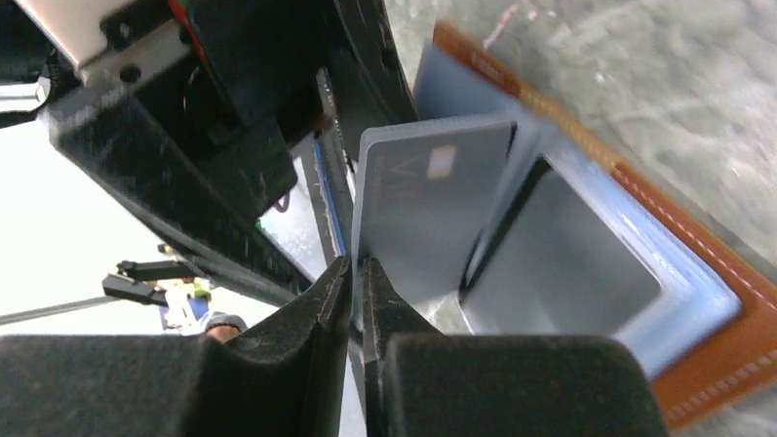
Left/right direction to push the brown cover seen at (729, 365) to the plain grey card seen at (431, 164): left.
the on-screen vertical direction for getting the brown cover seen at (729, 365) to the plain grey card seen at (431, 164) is up
